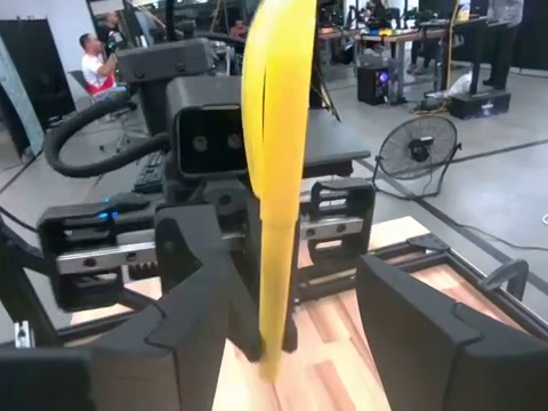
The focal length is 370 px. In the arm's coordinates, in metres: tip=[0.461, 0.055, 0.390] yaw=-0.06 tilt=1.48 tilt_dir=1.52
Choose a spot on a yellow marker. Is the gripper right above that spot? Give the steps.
Yellow marker: pixel (280, 43)
Spot straight below the gripper: (296, 270)
Gap right in the picture ≈ 0.002 m
Gap up in the picture ≈ 0.003 m
Picture right, in the arm's axes = (cos(yaw), sin(yaw)) = (cos(-0.06), sin(-0.06)) = (0.998, -0.060)
Picture up, in the arm's axes = (-sin(yaw), cos(yaw)) = (0.060, 0.998)
Move = gap right · picture right + gap up · picture up = 0.002 · (0.998, -0.060) + 0.003 · (0.060, 0.998) = (0.002, 0.003) m
Target = tip + move = (0.461, 0.055) + (0.002, 0.003) = (0.463, 0.058) m
Distance to move = √(0.002² + 0.003²) = 0.004 m
Lined up (within 0.02 m)? 0.004 < 0.02, so yes
